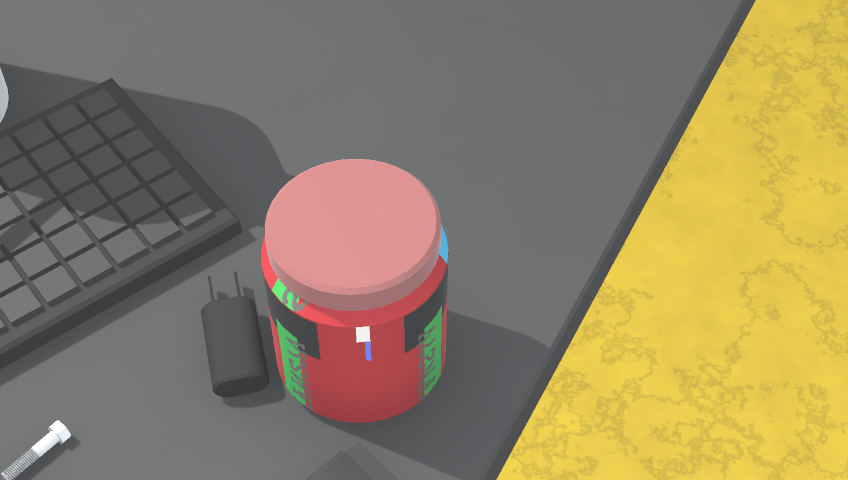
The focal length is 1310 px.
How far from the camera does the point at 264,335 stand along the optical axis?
2.063ft

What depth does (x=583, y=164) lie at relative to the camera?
0.699 m

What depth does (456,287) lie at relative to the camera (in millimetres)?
647

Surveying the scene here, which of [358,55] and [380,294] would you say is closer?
[380,294]

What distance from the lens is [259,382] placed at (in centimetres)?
60.2

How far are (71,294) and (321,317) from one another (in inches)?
6.20

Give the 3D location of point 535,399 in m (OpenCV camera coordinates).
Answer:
(0.054, 0.077, 0.628)

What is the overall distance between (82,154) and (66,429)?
16.2 centimetres

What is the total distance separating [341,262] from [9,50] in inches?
12.88

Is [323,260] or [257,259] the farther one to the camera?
[257,259]

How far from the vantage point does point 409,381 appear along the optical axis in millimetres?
579

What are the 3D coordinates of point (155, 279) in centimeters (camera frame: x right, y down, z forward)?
(-13.3, 2.0, 64.6)

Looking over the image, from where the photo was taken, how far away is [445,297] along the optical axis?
57.0cm

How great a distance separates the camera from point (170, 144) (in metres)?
0.690

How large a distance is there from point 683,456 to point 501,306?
2.957 feet

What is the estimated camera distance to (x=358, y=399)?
0.576 metres

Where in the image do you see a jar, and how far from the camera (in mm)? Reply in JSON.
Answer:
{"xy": [356, 289], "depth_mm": 521}

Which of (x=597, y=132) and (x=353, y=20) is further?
(x=353, y=20)
